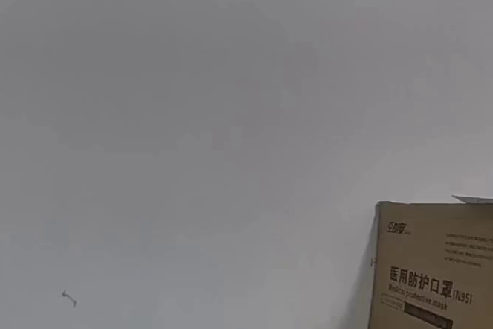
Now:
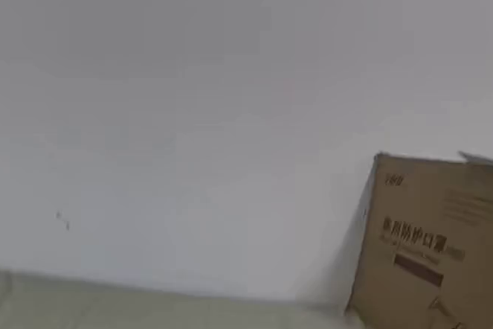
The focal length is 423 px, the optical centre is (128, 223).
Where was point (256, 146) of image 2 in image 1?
[254, 210]
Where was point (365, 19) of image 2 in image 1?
[351, 70]
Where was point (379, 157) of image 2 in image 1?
[380, 206]
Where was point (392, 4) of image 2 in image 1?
[377, 49]
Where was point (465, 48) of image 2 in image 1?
[455, 82]
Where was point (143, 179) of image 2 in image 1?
[145, 254]
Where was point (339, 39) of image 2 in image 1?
[328, 94]
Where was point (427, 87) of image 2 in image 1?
[420, 128]
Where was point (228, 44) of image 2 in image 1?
[218, 112]
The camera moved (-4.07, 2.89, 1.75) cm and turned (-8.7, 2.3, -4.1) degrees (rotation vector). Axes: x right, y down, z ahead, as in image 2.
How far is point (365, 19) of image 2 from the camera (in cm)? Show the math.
In image 1: (351, 70)
Lens distortion: too large to triangulate
Estimated depth ≈ 107.0 cm
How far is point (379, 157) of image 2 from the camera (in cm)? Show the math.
In image 1: (380, 206)
Lens distortion: too large to triangulate
Estimated depth ≈ 115.7 cm
